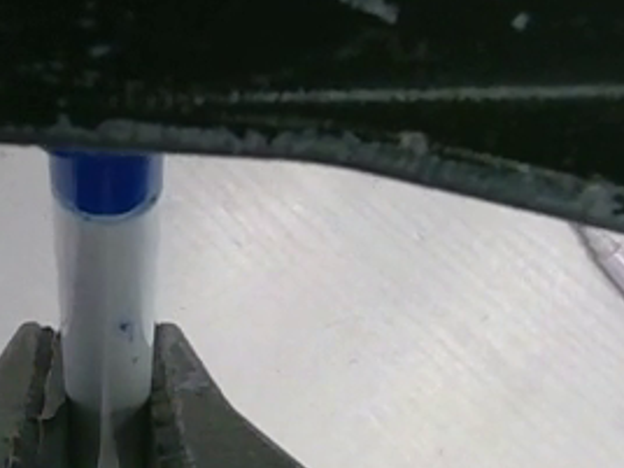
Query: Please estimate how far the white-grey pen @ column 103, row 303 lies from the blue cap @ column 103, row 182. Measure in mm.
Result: 19 millimetres
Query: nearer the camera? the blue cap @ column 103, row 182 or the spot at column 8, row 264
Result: The blue cap @ column 103, row 182
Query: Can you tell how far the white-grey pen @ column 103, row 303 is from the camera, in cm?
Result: 9.5 centimetres
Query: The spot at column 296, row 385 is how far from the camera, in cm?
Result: 34.1 centimetres
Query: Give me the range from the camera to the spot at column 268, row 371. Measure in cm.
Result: 33.9 centimetres
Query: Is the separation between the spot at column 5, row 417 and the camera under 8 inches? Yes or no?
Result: Yes
